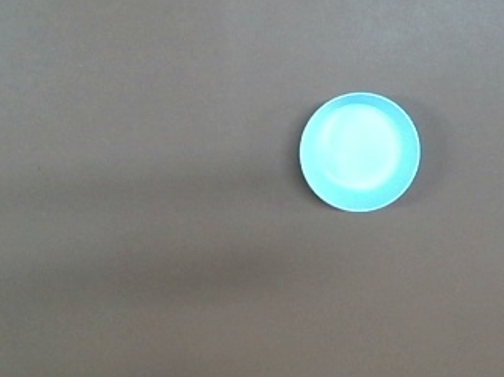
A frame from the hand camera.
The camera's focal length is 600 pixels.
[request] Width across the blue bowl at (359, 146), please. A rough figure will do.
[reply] 12 centimetres
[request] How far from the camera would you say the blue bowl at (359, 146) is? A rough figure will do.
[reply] 63 centimetres
